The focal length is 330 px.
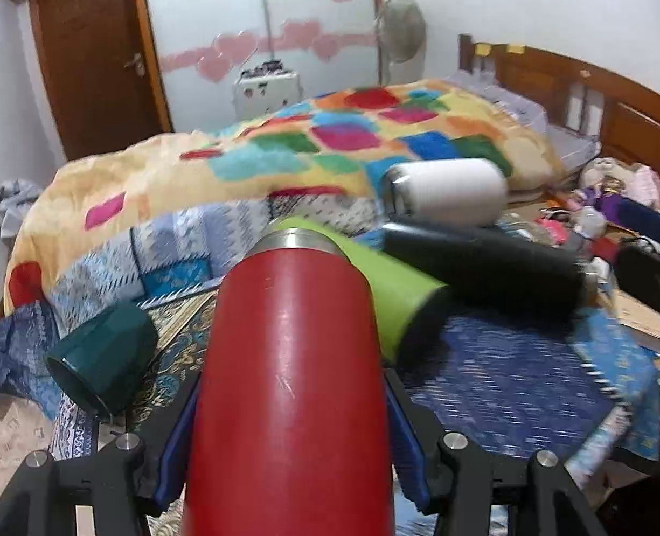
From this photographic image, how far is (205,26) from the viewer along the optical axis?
1477 millimetres

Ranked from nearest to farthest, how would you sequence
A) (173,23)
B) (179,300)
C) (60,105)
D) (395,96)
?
(179,300) < (395,96) < (173,23) < (60,105)

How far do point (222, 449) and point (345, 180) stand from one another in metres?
0.587

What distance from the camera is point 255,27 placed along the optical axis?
1594mm

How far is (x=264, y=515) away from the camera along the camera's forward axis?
0.176 feet

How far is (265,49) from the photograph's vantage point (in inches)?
67.00

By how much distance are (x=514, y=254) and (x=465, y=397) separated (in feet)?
0.394

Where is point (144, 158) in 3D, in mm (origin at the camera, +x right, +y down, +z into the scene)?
(-450, -282, 696)

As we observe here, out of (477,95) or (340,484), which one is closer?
(340,484)

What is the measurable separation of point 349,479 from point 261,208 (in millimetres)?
491

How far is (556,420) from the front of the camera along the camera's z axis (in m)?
0.177

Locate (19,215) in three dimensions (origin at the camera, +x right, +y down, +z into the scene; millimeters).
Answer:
(-1435, -286, 1024)

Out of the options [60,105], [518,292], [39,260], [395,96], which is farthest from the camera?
[60,105]

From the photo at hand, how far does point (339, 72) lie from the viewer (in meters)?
1.957

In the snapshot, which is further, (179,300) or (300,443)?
(179,300)

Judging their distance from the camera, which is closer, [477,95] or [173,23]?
[477,95]

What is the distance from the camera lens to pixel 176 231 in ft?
1.485

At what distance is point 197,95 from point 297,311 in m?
2.091

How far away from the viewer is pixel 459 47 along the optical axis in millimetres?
1358

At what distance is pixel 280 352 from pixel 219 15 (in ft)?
7.056

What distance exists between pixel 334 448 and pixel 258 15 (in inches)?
86.99

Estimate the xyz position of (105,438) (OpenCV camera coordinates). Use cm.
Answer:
(-16.6, 12.6, 18.1)

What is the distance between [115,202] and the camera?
0.499 m
